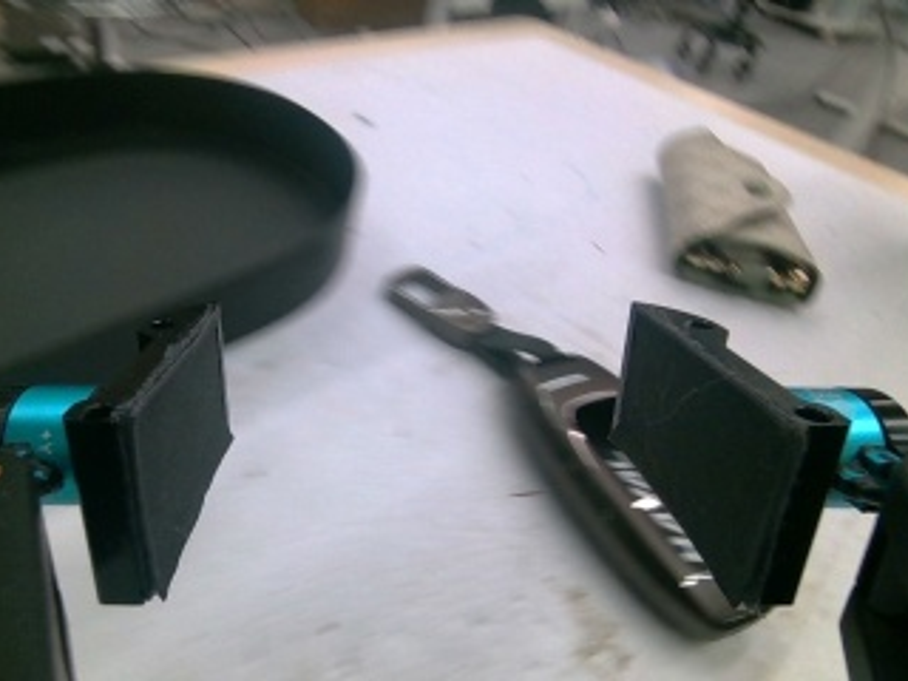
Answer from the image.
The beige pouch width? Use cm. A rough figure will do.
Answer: approx. 5cm
